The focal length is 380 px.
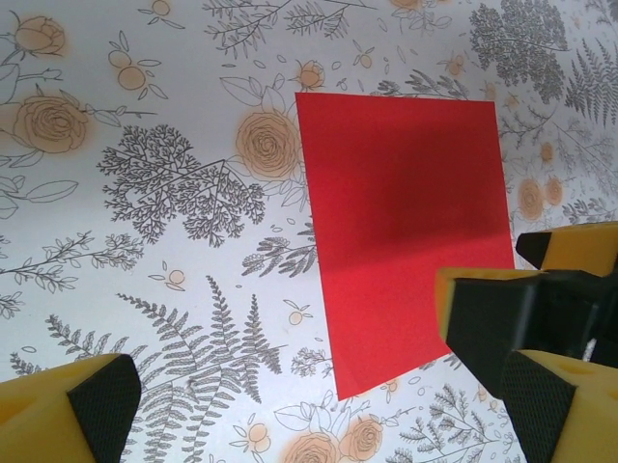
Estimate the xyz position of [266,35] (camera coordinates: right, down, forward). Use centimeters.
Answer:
(-2.8, -11.8, 22.3)

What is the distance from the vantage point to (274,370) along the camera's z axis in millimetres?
218

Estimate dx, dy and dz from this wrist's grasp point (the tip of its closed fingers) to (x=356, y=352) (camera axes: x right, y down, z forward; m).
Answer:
(0.027, 0.045, 0.153)

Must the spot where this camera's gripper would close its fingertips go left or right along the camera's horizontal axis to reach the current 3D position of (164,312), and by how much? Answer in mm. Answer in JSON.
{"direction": "left", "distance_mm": 77}

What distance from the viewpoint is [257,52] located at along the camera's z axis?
0.220 meters

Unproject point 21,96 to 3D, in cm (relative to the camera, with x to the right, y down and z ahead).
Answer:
(-12.9, -6.0, 16.5)

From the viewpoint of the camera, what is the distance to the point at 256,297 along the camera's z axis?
214 mm

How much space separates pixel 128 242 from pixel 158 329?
0.151 ft

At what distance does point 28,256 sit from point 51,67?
0.284 feet

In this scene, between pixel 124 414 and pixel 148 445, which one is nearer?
pixel 124 414

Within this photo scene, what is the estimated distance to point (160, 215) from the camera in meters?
0.191

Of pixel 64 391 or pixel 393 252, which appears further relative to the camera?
pixel 393 252

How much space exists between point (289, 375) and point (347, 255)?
0.082 m

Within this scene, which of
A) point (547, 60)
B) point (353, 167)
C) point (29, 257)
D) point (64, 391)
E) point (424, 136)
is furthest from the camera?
point (547, 60)

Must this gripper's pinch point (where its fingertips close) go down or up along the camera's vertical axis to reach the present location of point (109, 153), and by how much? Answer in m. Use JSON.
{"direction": "up", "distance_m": 0.072}

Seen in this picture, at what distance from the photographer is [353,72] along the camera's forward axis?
0.254 m

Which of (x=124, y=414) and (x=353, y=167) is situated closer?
(x=124, y=414)

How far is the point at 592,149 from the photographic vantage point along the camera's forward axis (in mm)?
406

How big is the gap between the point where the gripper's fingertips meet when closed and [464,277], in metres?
0.115

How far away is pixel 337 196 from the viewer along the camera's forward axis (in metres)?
0.243

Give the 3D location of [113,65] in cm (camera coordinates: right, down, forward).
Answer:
(-9.8, -8.2, 18.3)

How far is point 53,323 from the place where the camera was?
0.549ft

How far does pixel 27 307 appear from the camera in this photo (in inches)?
6.42

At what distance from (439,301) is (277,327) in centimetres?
9.2

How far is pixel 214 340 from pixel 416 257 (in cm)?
15.3

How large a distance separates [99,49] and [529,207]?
1.155ft

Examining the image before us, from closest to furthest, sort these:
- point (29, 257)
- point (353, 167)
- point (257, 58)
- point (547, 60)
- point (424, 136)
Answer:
1. point (29, 257)
2. point (257, 58)
3. point (353, 167)
4. point (424, 136)
5. point (547, 60)
